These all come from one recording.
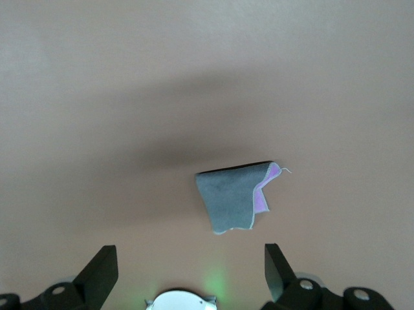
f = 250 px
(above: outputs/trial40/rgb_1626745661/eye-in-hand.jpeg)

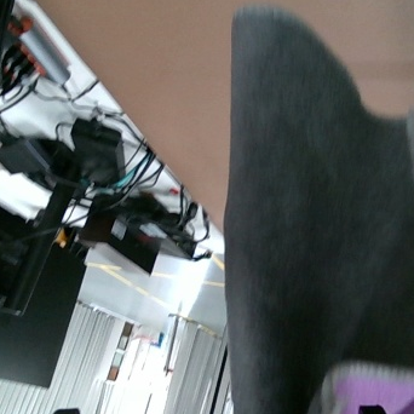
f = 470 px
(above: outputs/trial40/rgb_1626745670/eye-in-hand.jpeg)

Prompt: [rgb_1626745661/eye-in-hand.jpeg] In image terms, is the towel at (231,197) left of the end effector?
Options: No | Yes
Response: No

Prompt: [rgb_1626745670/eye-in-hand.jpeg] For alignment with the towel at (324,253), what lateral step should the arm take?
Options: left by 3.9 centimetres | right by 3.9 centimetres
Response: right by 3.9 centimetres

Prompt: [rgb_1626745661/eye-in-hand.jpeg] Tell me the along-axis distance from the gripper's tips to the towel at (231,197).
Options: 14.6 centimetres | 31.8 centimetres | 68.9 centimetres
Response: 31.8 centimetres

